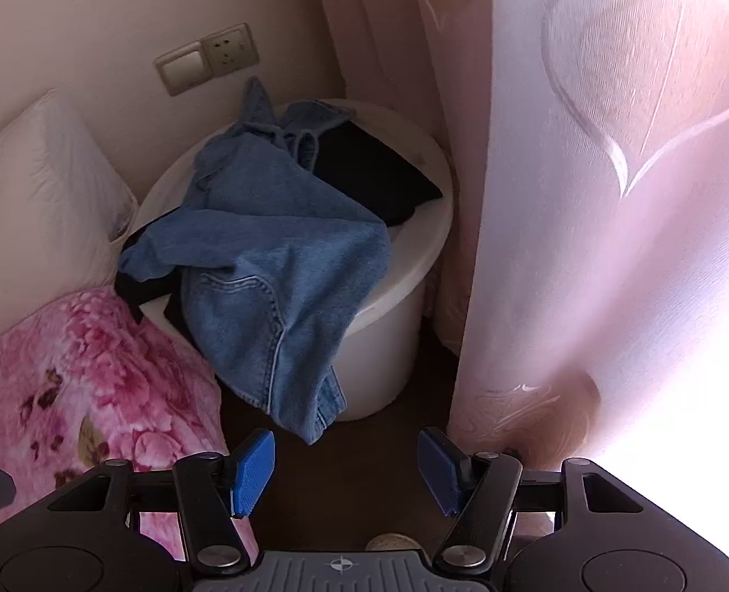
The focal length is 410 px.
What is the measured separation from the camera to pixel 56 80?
20.11 inches

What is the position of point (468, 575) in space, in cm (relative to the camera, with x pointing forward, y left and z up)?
(5.0, -1.7, -4.2)

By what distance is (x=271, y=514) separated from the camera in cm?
80.6

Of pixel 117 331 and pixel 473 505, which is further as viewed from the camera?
pixel 117 331

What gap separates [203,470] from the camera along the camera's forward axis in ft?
0.265

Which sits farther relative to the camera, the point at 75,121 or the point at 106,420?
the point at 75,121

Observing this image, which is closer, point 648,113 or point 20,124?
point 648,113

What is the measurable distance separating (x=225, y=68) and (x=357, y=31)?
10.65 inches

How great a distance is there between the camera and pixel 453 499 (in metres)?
0.088

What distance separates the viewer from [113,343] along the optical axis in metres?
0.544

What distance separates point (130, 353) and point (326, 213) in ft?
1.295

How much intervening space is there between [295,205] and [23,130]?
1.733ft

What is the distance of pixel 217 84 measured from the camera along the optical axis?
673 millimetres

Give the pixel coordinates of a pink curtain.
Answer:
(620,201)

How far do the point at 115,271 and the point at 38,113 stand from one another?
34.3 centimetres

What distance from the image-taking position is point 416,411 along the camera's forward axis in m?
0.897

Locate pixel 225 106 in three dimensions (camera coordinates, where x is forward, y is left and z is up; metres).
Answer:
(0.713, 0.266, 0.379)

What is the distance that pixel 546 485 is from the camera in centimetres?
8.1
